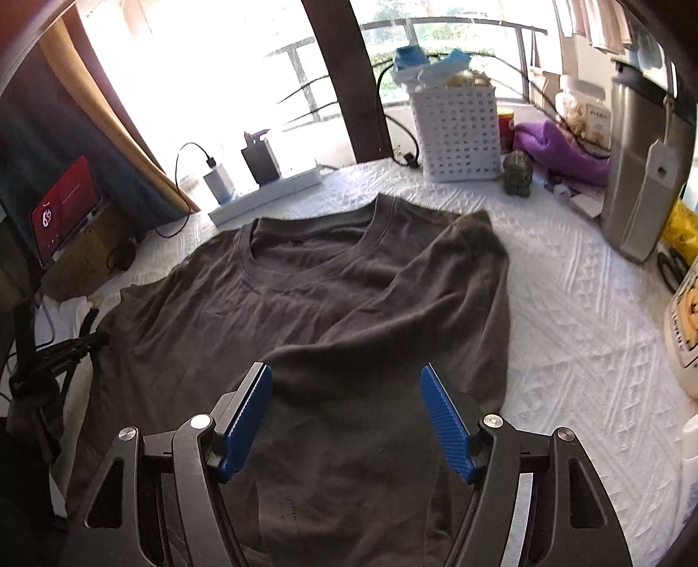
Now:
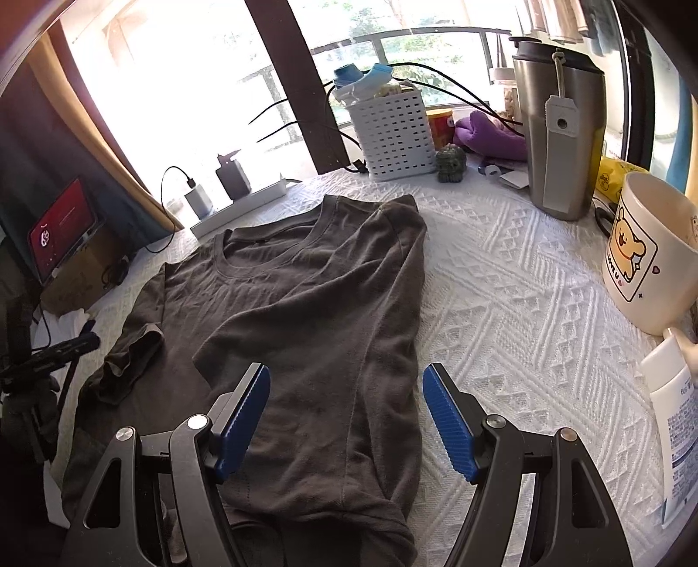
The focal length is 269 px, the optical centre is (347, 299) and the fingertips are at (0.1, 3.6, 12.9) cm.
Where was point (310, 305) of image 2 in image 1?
[380, 348]
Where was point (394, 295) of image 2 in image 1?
[485, 348]
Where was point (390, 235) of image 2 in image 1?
[468, 261]
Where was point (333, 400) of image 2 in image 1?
[409, 471]
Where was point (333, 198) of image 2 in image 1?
[388, 199]
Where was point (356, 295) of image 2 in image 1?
[435, 338]
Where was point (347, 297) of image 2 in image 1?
[426, 340]
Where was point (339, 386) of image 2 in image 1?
[416, 454]
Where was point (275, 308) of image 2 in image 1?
[335, 348]
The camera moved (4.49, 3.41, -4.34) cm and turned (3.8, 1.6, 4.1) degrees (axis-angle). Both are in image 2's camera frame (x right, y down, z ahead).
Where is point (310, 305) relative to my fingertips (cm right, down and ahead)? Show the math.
Match in image 1: (380, 348)
Lens distortion: small
Corrected for the turn = (380, 348) rotated by (-3.8, -1.6, -4.1) degrees = (377, 364)
Disparity in x = 377 − 310 = 67 px
Pixels from centre = 377 − 347 = 30 px
Depth = (focal length × move right − pixels from centre × move ahead) ÷ disparity = (269 × 4.49 − 30 × (-4.34)) ÷ 67 = (1207.81 − (-130.2)) ÷ 67 = 1338.01 ÷ 67 = 20.0 cm
Right of the camera = (x − centre x) × depth ÷ focal length = (310 − 347) × 20.0 ÷ 269 = -2.8 cm
Down from the camera = (y − centre y) × depth ÷ focal length = (305 − 299) × 20.0 ÷ 269 = 0.4 cm
From the fingertips = (right, down, depth) − fingertips = (-2.8, 0.4, 20.0) − (0.1, 3.6, 12.9) = (-2.9, -3.2, 7.1) cm
If I closed now, would that point be between the fingertips? no
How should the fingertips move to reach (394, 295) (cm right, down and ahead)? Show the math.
Match in image 1: (485, 348)
Lens distortion: too large to triangulate
Depth by eye ≈ 17.9 cm
Right of the camera = (x − centre x) × depth ÷ focal length = (394 − 347) × 17.9 ÷ 269 = 3.1 cm
Down from the camera = (y − centre y) × depth ÷ focal length = (295 − 299) × 17.9 ÷ 269 = -0.3 cm
From the fingertips = (right, down, depth) − fingertips = (3.1, -0.3, 17.9) − (0.1, 3.6, 12.9) = (3.0, -3.9, 5.0) cm
If I closed now, would that point be between the fingertips? no
